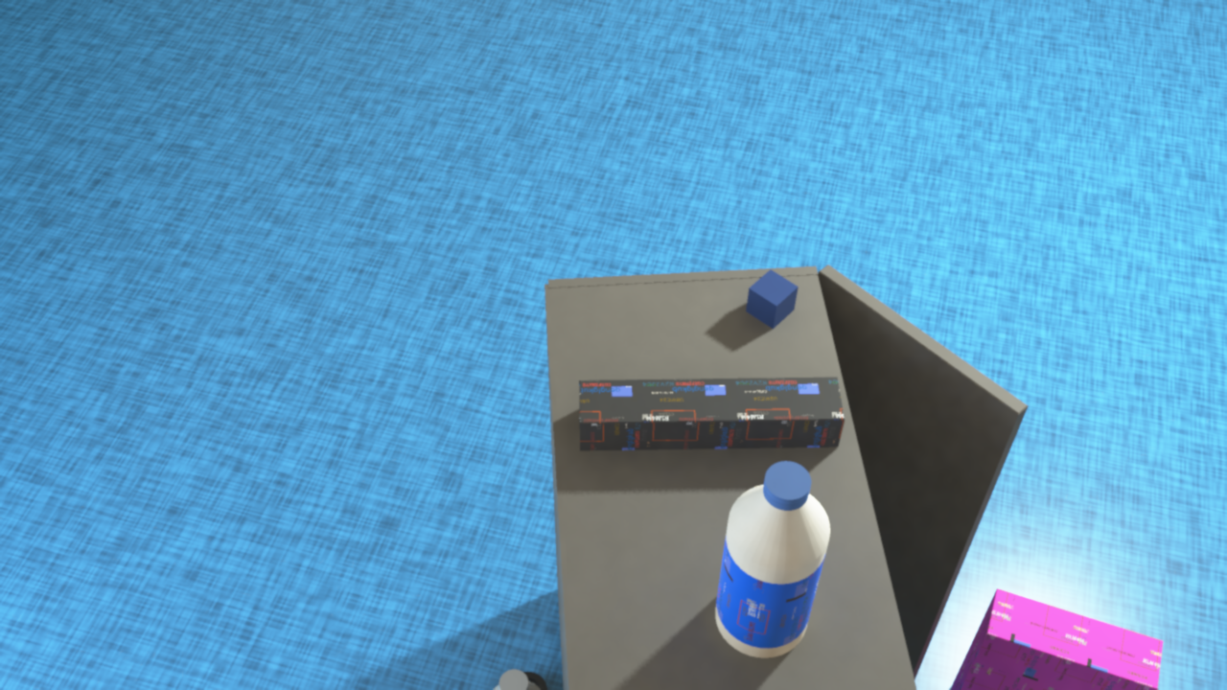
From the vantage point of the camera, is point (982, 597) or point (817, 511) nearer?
point (817, 511)

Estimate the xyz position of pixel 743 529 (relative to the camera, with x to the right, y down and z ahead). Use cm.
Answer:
(8.7, 12.3, 88.6)

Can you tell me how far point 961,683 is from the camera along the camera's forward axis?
1461mm

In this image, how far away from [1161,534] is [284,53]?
1601 mm

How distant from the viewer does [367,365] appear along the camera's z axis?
73.61 inches

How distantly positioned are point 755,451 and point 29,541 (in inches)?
41.35

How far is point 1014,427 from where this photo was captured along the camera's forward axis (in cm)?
114.0

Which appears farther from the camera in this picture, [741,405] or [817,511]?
[741,405]

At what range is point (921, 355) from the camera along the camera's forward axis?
1.177 meters

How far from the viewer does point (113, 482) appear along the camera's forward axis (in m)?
1.740

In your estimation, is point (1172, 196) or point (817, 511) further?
point (1172, 196)

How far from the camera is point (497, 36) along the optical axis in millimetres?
2350

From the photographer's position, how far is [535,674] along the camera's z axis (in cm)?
155.2

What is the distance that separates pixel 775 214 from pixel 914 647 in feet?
2.678

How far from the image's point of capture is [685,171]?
213.3 cm

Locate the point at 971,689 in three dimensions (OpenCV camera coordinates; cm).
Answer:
(39.1, 37.6, 145.0)

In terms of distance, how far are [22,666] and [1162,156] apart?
183.5cm
